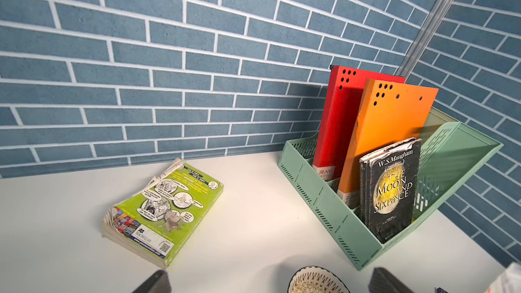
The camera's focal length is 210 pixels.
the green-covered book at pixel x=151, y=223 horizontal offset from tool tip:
left 20 centimeters
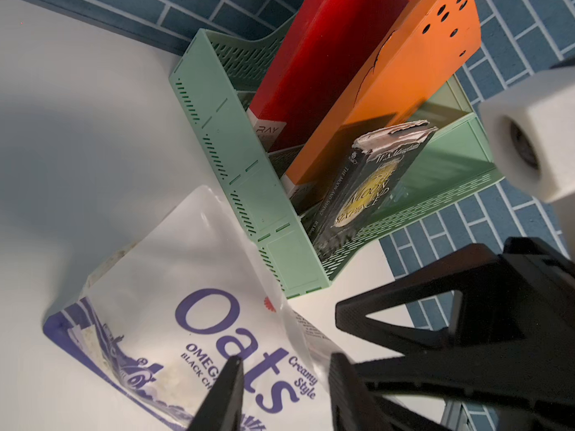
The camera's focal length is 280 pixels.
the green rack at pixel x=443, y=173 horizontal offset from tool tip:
right 25 centimeters
